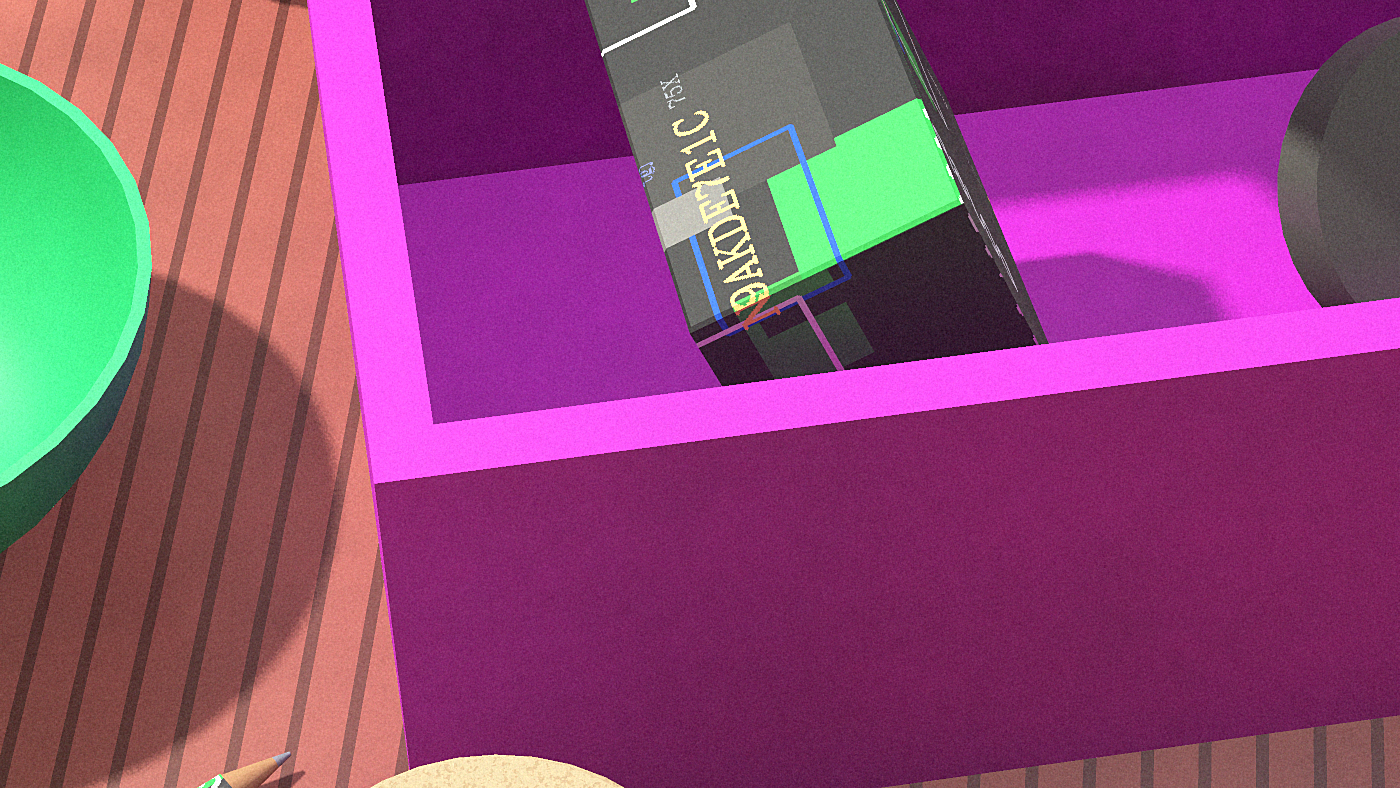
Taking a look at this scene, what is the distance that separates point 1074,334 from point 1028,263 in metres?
0.024

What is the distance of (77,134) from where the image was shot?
0.932m

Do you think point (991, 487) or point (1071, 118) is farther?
point (1071, 118)

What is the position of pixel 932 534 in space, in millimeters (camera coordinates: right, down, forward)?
(45, 27, 822)

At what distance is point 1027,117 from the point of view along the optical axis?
3.301 ft

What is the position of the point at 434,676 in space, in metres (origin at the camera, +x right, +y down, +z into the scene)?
(-0.052, 0.056, 0.832)

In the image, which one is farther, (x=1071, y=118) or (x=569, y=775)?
(x=1071, y=118)

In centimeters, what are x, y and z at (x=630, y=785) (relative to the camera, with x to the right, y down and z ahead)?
(-1.4, 8.1, 86.9)

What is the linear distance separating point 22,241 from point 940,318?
0.236 m

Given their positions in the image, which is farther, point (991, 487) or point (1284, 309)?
point (1284, 309)

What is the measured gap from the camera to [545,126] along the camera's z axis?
98.9cm

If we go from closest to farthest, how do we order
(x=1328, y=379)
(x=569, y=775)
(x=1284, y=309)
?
(x=569, y=775), (x=1328, y=379), (x=1284, y=309)

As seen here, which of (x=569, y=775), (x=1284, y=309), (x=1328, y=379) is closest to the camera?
(x=569, y=775)

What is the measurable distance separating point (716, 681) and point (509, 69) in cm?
18.9

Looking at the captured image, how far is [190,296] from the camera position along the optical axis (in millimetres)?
978

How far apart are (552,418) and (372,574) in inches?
5.56

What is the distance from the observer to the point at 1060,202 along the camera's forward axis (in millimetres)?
988

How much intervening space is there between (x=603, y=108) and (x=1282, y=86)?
164mm

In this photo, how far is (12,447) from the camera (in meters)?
0.942

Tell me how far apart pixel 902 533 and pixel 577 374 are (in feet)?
0.508

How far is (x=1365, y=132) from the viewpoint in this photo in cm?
84.9

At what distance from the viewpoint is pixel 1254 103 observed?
3.306ft

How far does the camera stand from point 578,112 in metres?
0.987
